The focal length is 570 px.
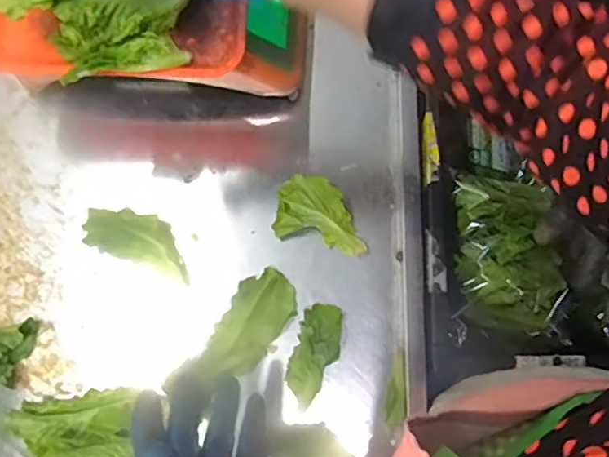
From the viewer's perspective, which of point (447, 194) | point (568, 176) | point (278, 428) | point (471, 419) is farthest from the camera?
point (447, 194)

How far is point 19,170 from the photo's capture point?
615 millimetres

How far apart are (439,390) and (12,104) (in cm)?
53.0

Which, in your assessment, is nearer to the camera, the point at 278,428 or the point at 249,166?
the point at 278,428

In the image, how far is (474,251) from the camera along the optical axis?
57.1 cm

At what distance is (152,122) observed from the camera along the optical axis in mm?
631

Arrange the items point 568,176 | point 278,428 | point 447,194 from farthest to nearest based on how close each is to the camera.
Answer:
point 447,194 → point 278,428 → point 568,176

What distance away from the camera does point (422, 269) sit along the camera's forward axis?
563 millimetres

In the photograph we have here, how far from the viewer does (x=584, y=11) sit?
0.321 meters

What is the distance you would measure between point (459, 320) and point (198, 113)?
0.351m

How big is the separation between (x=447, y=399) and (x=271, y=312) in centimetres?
18.7

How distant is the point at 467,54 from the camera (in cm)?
34.5

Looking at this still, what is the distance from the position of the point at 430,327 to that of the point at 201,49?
0.336m

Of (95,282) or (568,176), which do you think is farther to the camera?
(95,282)

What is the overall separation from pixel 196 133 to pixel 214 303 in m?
0.185

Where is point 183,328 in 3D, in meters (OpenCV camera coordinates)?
(-0.119, 0.099, 0.576)

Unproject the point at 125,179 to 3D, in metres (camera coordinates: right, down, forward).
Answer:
(-0.188, -0.051, 0.619)

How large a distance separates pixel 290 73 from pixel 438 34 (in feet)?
0.903

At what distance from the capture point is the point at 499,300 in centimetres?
56.1

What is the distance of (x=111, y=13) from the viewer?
479 mm

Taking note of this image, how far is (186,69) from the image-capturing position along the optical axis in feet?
1.648

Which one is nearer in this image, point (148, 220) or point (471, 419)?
point (471, 419)

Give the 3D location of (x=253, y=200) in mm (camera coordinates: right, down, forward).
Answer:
(-53, -29, 607)
